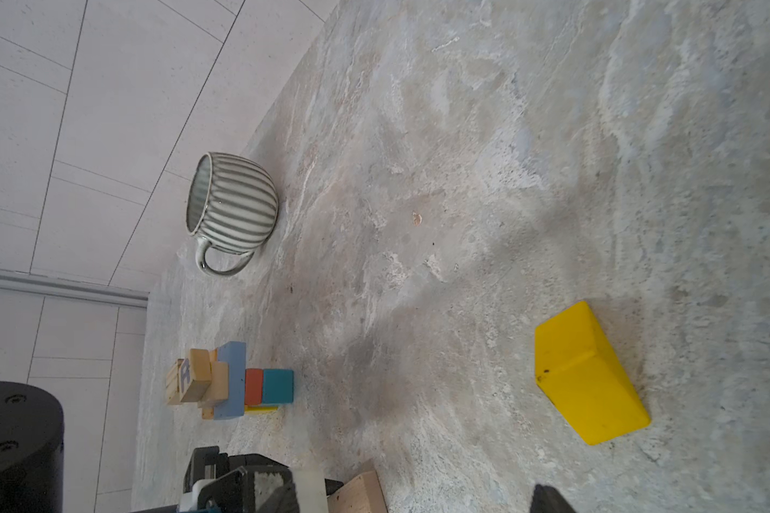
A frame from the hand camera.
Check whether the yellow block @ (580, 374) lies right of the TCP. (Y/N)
Y
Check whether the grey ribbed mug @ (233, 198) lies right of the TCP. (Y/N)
N
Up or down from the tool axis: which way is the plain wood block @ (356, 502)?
down
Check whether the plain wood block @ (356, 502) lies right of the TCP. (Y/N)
N
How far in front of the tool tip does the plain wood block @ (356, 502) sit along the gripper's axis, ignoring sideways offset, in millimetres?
102
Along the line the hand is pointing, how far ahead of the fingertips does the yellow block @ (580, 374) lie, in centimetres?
6.0
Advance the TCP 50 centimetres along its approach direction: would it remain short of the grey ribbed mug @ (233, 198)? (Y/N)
N
